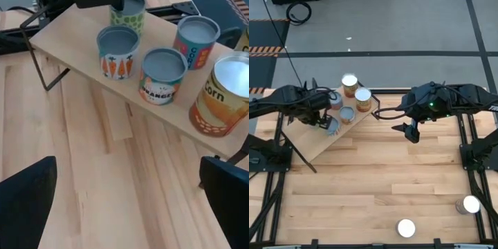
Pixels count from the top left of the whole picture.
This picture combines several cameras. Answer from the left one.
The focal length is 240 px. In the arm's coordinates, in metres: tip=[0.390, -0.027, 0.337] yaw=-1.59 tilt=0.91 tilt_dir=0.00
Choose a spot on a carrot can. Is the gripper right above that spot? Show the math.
Carrot can: at (119, 52)
Where the gripper would land: (120, 242)
Offset right in the picture ≈ 0.000 m
Offset up in the picture ≈ 0.234 m
Picture right, in the arm's axes = (cos(yaw), sin(yaw)) = (cos(-1.59), sin(-1.59)) = (-0.019, -1.000)
Picture up, in the arm's axes = (-sin(yaw), cos(yaw)) = (1.000, -0.019)
Move = offset right × picture right + offset up × picture up = 0.000 × (-0.019, -1.000) + 0.234 × (1.000, -0.019) = (0.234, -0.004) m
Target = tip + move = (0.390, -0.027) + (0.234, -0.004) = (0.624, -0.031) m
Distance to move = √(0.234² + (-0.004)²) = 0.234 m
Lined up (within 0.02 m)? 0.234 ≥ 0.02, so no
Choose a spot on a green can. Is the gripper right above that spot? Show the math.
Green can: at (129, 13)
Where the gripper would land: (120, 242)
Offset right in the picture ≈ 0.018 m
Offset up in the picture ≈ 0.319 m
Picture right, in the arm's axes = (cos(yaw), sin(yaw)) = (cos(-1.59), sin(-1.59)) = (-0.019, -1.000)
Picture up, in the arm's axes = (-sin(yaw), cos(yaw)) = (1.000, -0.019)
Move = offset right × picture right + offset up × picture up = 0.018 × (-0.019, -1.000) + 0.319 × (1.000, -0.019) = (0.319, -0.024) m
Target = tip + move = (0.390, -0.027) + (0.319, -0.024) = (0.709, -0.051) m
Distance to move = √(0.319² + (-0.024)²) = 0.320 m
Lined up (within 0.02 m)? 0.320 ≥ 0.02, so no
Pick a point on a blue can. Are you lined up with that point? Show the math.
Blue can: at (197, 40)
Where the gripper would land: (120, 242)
Offset right in the picture ≈ 0.117 m
Offset up in the picture ≈ 0.251 m
Picture right, in the arm's axes = (cos(yaw), sin(yaw)) = (cos(-1.59), sin(-1.59)) = (-0.019, -1.000)
Picture up, in the arm's axes = (-sin(yaw), cos(yaw)) = (1.000, -0.019)
Move = offset right × picture right + offset up × picture up = 0.117 × (-0.019, -1.000) + 0.251 × (1.000, -0.019) = (0.249, -0.122) m
Target = tip + move = (0.390, -0.027) + (0.249, -0.122) = (0.639, -0.149) m
Distance to move = √(0.249² + (-0.122)²) = 0.277 m
Lined up (within 0.02 m)? 0.277 ≥ 0.02, so no
